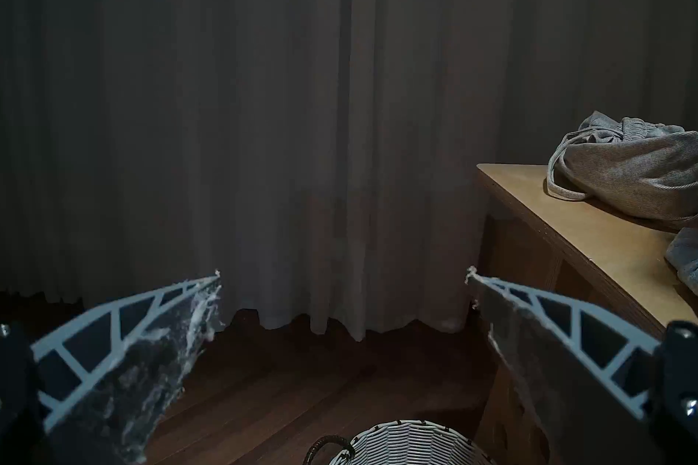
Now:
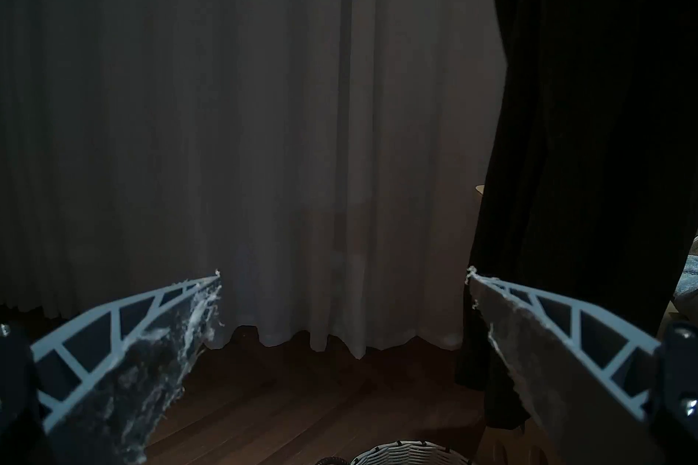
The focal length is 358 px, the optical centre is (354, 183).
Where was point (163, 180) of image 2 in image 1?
[163, 165]
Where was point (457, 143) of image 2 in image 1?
[457, 127]
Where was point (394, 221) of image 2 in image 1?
[394, 205]
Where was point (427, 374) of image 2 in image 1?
[426, 357]
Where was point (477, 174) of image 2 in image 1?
[476, 156]
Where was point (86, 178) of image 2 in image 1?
[86, 163]
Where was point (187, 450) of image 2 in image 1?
[189, 433]
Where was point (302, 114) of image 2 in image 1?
[302, 97]
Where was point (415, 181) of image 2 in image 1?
[415, 165]
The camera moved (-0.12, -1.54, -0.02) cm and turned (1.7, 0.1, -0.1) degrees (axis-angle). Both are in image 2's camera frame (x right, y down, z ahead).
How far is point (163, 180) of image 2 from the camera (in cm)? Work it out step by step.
In image 1: (163, 165)
Lens distortion: small
Corrected for the turn = (163, 165) rotated by (-1.7, -0.1, 0.1) degrees = (162, 175)
Shift in y = 175 - 180 = -5 px, too small to triangulate
Depth: about 105.4 cm
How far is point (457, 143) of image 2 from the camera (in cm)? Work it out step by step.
In image 1: (457, 127)
Lens distortion: small
Corrected for the turn = (457, 127) rotated by (-1.7, -0.1, 0.1) degrees = (456, 138)
Shift in y = 138 - 143 = -5 px, too small to triangulate
Depth: about 108.6 cm
